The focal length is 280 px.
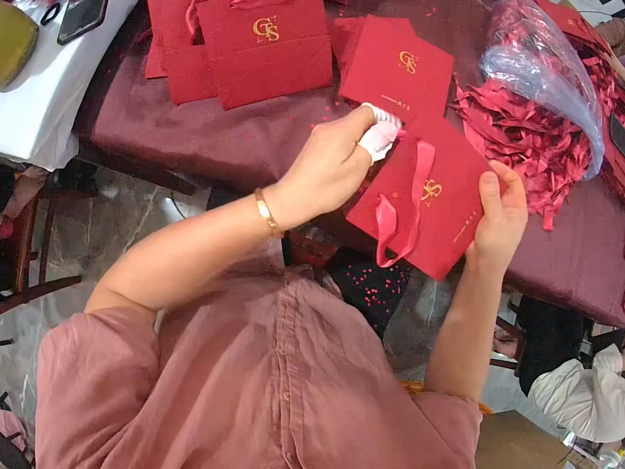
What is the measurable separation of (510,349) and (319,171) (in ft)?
4.217

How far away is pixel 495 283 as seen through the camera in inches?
10.24

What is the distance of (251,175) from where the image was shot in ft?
1.020

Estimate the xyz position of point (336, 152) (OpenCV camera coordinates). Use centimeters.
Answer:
(2.0, -6.6, 22.2)

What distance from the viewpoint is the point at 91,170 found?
911 millimetres

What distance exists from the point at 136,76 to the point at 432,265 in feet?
1.410

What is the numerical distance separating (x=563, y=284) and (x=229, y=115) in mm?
650

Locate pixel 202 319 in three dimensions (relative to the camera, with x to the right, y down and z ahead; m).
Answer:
(-0.124, 0.096, 0.293)

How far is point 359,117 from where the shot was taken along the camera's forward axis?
23.3cm

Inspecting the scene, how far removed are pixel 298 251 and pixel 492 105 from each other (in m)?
0.475

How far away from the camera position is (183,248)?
232 mm

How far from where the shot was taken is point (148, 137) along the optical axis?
28.3cm

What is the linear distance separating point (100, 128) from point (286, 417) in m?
0.392

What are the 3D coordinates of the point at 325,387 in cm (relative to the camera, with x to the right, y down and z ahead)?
(1.5, 16.5, 27.4)

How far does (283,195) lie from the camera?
236 mm

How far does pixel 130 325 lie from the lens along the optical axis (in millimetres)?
202

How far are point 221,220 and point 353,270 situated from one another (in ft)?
1.179

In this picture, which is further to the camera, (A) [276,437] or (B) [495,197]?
(B) [495,197]

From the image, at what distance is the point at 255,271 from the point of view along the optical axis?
463 millimetres
